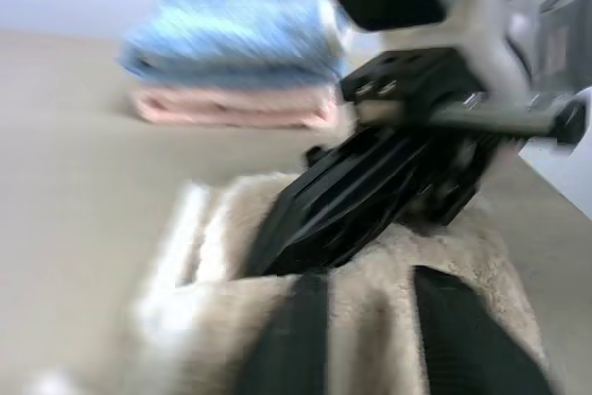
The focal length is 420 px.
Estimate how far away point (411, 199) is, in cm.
14.4
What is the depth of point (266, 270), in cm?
12.1
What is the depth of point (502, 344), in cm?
7.2
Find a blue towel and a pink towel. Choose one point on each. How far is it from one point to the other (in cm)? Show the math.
Blue towel: at (223, 37), depth ≈ 27.7 cm
Pink towel: at (161, 105), depth ≈ 32.6 cm
Gap across the image ≈ 6.7 cm
Depth gap = 32.6 - 27.7 = 4.9 cm
Total distance = sqrt(gap across the image^2 + depth gap^2) = sqrt(6.7^2 + 4.9^2) = 8.3 cm
